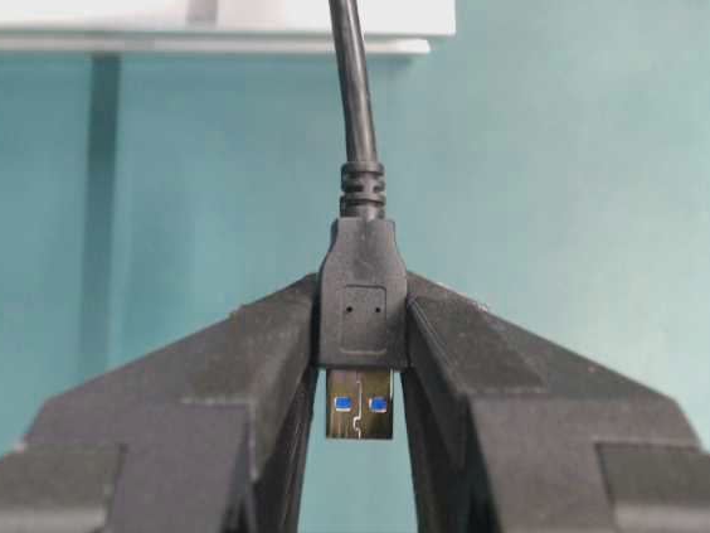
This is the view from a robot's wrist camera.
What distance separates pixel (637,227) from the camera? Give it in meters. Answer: 0.248 m.
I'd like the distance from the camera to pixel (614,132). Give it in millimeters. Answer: 245 mm.
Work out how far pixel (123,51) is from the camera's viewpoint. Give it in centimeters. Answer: 19.9 cm.
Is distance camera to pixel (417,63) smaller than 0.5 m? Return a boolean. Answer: True
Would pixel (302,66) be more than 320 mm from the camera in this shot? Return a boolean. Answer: False
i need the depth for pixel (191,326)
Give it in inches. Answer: 8.4 in.
